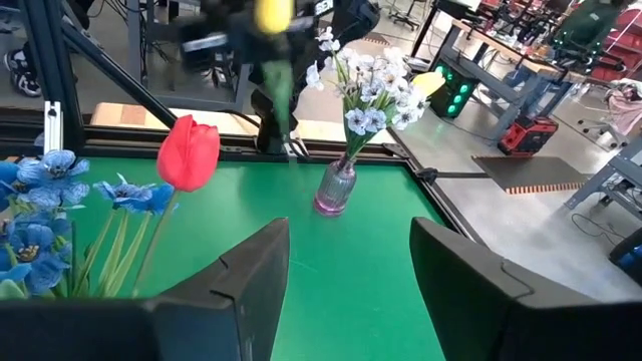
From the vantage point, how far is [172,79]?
224.9 cm

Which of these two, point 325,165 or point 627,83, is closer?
point 325,165

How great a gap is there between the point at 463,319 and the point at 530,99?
12.564 feet

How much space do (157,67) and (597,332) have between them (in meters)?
2.689

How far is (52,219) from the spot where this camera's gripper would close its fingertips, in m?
0.208

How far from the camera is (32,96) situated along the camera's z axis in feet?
6.070

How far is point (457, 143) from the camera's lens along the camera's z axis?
3245 mm

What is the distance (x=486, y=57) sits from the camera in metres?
3.626

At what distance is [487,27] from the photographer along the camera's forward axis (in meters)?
3.494

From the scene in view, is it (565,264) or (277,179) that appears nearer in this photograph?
(277,179)

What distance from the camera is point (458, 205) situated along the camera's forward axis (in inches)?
96.26

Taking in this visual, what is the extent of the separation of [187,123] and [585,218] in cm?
355.1

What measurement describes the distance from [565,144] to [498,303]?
16.542 feet

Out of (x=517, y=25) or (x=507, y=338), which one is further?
(x=517, y=25)

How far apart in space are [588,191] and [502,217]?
104.9 centimetres

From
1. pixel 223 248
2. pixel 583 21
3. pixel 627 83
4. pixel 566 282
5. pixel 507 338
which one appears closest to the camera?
pixel 507 338

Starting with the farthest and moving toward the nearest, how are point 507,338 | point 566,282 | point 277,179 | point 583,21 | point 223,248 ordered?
1. point 583,21
2. point 566,282
3. point 277,179
4. point 223,248
5. point 507,338

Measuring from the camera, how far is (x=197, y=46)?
0.368 meters

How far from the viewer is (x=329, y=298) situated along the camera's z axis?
0.510 metres

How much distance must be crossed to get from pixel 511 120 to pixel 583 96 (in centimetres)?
324.0

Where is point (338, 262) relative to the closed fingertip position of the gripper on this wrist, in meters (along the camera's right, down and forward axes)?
(0.023, 0.129, 0.462)

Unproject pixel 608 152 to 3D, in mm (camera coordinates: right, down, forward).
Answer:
(3820, -329, 4262)

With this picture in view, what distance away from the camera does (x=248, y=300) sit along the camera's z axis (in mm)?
62

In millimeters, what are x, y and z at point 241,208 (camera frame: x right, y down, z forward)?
(-146, 56, 606)

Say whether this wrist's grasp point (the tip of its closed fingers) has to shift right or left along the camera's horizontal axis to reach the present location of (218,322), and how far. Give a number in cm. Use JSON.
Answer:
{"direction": "left", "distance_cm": 2.6}

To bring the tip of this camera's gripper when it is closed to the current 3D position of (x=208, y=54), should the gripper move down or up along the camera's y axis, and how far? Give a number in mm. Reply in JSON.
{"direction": "up", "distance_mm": 163}

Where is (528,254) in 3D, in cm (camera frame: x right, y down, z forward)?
(143.3, 52.5, 221.8)
